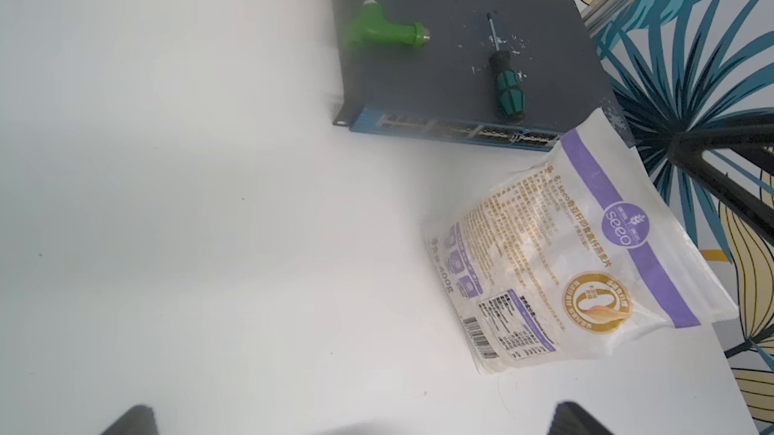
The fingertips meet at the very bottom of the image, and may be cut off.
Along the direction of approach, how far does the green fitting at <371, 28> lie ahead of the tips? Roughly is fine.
Projected onto the approach axis, the distance from the fingertips to the green fitting at <371, 28> comes to 41 centimeters.
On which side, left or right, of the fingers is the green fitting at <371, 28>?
To reach the green fitting at <371, 28>, the hand has to go right.
